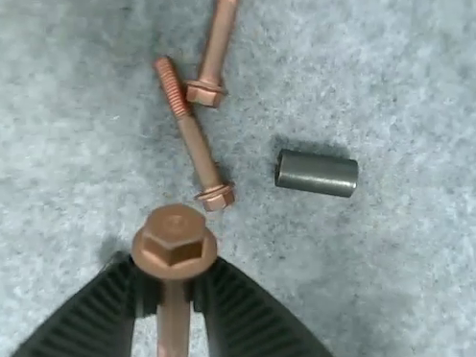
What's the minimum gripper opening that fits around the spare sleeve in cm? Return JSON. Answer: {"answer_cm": 1.6}
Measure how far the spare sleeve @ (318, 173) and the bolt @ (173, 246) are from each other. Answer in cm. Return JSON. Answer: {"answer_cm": 9.1}
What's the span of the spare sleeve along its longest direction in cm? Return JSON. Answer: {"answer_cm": 3.3}
